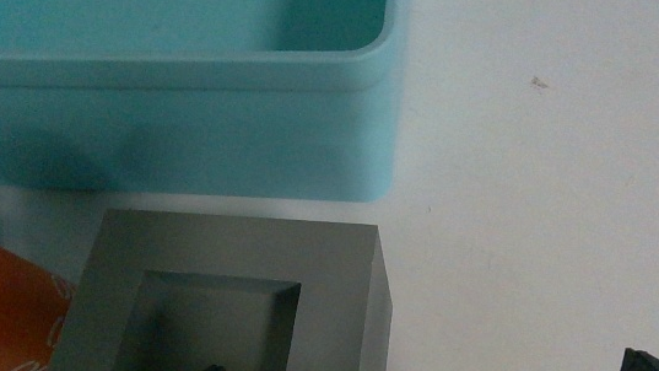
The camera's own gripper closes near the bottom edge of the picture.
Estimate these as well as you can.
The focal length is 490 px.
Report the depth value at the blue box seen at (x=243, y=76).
About 15.6 centimeters.
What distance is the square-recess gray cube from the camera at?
About 15.2 centimeters.
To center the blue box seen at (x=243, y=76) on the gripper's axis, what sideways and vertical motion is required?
4.7 centimeters left, then 4.2 centimeters up.
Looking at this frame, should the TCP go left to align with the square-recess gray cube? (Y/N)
Y.
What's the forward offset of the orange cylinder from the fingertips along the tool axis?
About 5.9 centimeters.
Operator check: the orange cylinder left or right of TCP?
Left.
